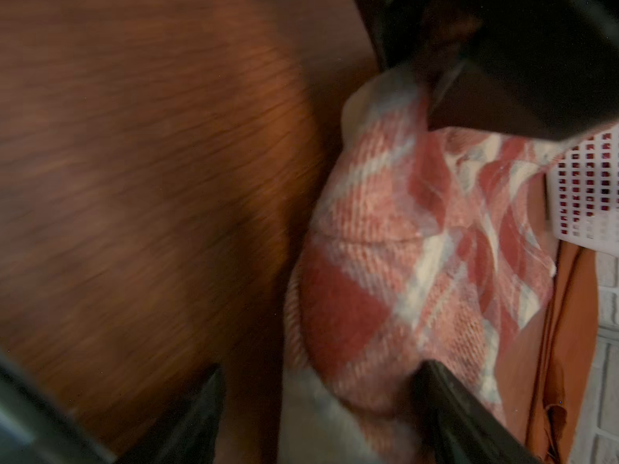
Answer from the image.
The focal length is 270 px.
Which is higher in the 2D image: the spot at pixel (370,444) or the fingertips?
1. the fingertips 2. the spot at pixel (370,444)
1
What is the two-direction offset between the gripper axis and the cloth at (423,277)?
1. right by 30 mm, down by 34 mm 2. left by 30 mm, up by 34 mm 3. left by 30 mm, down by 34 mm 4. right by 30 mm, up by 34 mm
4
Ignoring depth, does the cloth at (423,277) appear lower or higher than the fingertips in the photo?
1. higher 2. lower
1
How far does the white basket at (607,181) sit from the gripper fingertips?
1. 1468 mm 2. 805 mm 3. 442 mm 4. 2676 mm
3
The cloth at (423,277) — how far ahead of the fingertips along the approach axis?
12 mm
